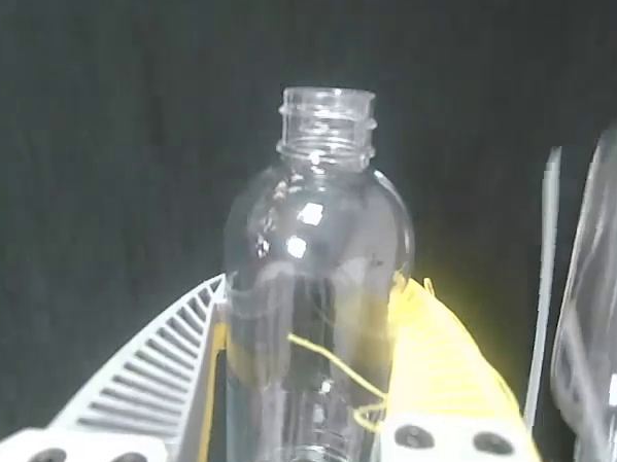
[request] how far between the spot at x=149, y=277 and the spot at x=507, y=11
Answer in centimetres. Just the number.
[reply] 20
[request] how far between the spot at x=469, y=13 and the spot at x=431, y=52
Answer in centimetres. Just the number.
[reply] 3
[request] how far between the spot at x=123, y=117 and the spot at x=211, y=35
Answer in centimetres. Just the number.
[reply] 6
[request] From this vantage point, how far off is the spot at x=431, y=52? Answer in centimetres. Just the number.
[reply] 21
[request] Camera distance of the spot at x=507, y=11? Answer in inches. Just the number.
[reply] 9
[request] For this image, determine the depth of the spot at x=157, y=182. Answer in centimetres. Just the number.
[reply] 19
